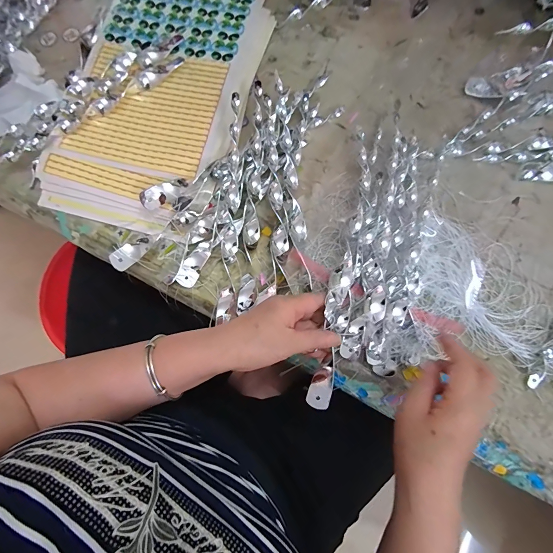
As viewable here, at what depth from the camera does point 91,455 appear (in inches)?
8.21

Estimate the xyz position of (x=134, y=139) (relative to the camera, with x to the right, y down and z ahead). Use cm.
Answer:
(-19.3, -18.5, 42.5)

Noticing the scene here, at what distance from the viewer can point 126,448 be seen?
230 millimetres

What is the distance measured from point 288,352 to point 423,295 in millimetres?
187

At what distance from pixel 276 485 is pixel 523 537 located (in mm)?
1119

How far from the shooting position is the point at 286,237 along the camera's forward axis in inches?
15.23

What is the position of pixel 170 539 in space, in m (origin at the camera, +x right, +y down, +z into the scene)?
(-0.067, 0.167, 0.198)

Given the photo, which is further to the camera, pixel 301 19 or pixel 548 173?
pixel 301 19

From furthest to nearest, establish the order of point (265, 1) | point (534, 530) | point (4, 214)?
point (4, 214), point (534, 530), point (265, 1)

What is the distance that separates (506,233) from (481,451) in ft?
0.843

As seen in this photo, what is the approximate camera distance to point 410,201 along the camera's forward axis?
391 mm

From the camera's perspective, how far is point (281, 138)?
15.88 inches

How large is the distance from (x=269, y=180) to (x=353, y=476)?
0.407m

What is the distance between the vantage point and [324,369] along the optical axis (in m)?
0.348

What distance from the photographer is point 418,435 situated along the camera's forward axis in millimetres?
254

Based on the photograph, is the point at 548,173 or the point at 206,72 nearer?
the point at 548,173

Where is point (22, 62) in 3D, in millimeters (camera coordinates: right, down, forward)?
(-357, -300, 441)

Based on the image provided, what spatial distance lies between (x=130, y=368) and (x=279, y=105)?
352mm

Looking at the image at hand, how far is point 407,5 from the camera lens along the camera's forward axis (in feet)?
1.545

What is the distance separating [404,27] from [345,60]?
104mm

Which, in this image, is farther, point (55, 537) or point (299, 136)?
point (299, 136)

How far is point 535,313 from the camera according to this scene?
36.8 centimetres

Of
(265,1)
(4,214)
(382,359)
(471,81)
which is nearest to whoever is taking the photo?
(382,359)
